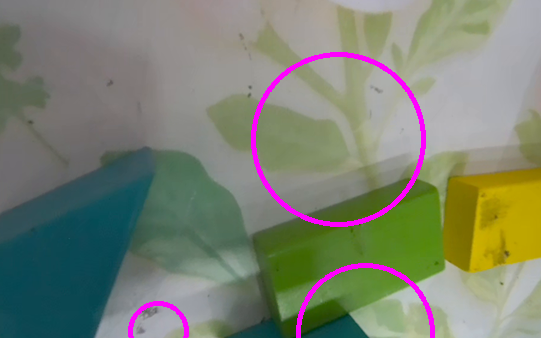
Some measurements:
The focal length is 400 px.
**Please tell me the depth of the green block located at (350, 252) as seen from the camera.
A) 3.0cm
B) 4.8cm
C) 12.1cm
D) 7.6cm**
C)

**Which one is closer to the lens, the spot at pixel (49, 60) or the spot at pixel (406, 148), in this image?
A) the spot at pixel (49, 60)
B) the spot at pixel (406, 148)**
A)

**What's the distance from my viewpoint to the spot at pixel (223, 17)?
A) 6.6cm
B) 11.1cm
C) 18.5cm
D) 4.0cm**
B)

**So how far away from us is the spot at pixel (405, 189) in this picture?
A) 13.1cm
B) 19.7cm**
A)

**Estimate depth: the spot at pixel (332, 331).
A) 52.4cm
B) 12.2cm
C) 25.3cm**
B)

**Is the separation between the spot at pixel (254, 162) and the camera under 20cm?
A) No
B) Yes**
B)

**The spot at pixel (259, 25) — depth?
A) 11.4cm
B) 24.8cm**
A)

